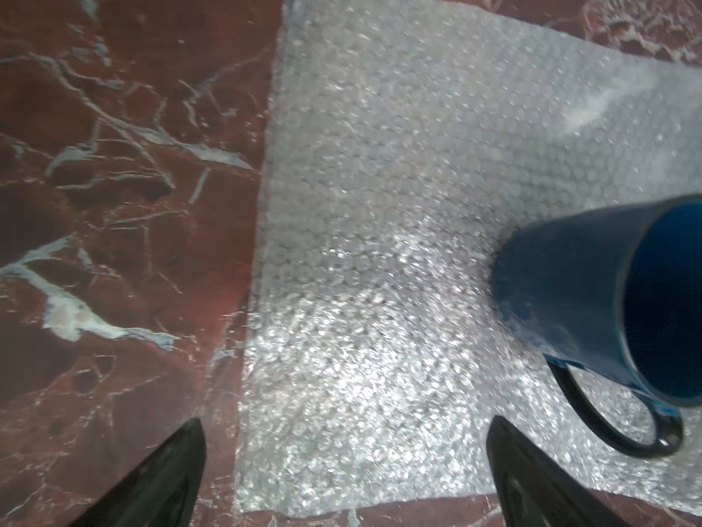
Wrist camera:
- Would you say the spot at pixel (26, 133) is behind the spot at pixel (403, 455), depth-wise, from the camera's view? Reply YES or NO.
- NO.
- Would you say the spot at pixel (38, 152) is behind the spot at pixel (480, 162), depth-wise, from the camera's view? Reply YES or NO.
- NO.
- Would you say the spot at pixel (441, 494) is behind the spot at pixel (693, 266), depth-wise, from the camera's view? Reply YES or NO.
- YES.
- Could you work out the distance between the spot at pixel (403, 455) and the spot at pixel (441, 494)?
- 4.0 centimetres.
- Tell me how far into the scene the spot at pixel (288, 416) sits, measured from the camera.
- 18.0 centimetres.
